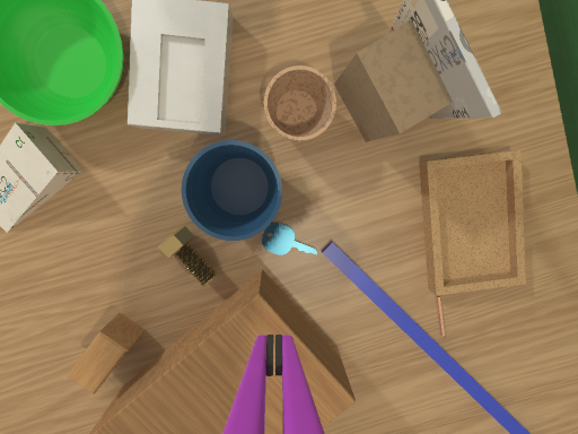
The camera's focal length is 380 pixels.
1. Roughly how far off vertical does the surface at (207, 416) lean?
90°
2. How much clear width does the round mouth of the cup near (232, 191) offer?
57 mm
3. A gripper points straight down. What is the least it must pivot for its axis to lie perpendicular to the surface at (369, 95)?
90°
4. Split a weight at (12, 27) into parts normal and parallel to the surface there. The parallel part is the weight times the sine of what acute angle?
55°
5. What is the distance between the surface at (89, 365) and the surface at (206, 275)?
102 mm
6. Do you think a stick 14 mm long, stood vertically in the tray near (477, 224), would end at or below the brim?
nope
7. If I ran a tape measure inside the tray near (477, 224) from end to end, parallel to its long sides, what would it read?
92 mm
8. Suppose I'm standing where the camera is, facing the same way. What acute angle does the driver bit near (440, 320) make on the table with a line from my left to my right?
80°
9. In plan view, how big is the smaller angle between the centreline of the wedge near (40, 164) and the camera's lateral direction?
38°
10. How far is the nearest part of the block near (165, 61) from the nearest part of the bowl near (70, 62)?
4 mm
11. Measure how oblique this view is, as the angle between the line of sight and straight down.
8°
